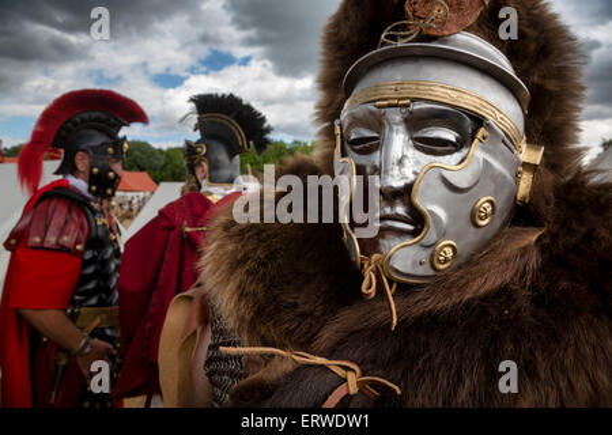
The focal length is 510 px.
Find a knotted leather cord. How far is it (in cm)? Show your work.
Pixel: (331, 364)
Opposite edges: (221, 347), (399, 394)
Size in pixels = √((399 − 221)² + (394 − 347)²) = 184 px
Real size ≈ 20.2 cm
Distance = focal length × real size ÷ size in pixels = 510 × 20.2 ÷ 184 = 56.0 cm
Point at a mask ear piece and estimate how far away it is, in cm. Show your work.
Pixel: (528, 171)
Opposite edges: (520, 204), (533, 146)
Size in pixels = √((533 − 520)² + (204 − 146)²) = 59 px
Real size ≈ 7.2 cm
Distance = focal length × real size ÷ size in pixels = 510 × 7.2 ÷ 59 = 62.2 cm
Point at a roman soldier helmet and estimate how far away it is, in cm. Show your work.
Pixel: (82, 135)
Opposite edges: (19, 173), (138, 105)
Size in pixels = √((138 − 19)² + (173 − 105)²) = 137 px
Real size ≈ 37.7 cm
Distance = focal length × real size ÷ size in pixels = 510 × 37.7 ÷ 137 = 140.3 cm
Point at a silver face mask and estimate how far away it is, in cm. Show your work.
Pixel: (433, 150)
Opposite edges: (419, 280), (444, 38)
Size in pixels = √((444 − 419)² + (280 − 38)²) = 243 px
Real size ≈ 28.4 cm
Distance = focal length × real size ÷ size in pixels = 510 × 28.4 ÷ 243 = 59.6 cm
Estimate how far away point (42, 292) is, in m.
1.17
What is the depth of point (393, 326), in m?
0.58
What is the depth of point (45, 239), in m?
1.18
